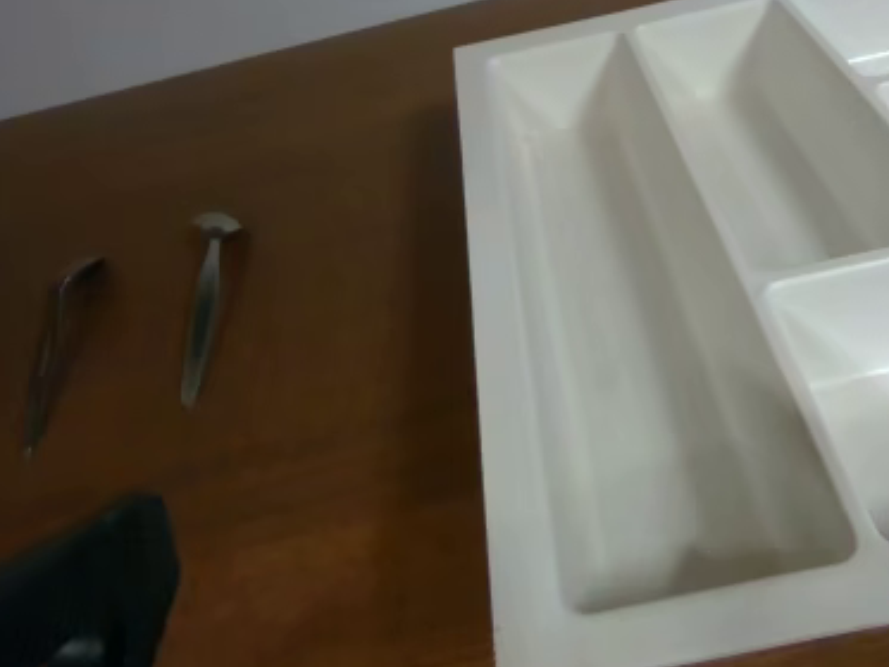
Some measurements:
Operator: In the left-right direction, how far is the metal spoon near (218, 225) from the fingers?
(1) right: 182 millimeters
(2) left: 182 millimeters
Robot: 2
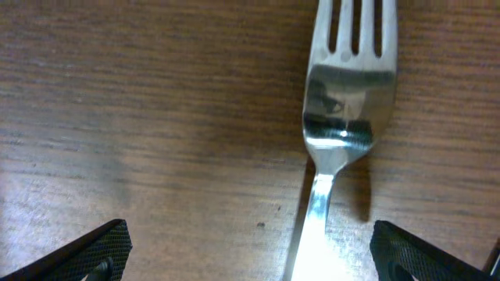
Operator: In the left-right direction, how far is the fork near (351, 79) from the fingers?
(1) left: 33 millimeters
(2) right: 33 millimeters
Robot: 2
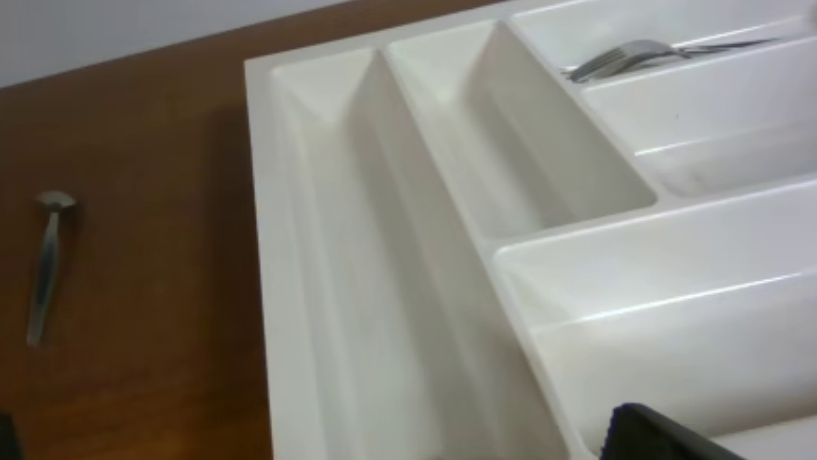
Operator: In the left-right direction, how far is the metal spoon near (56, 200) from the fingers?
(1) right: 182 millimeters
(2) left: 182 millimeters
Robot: 2
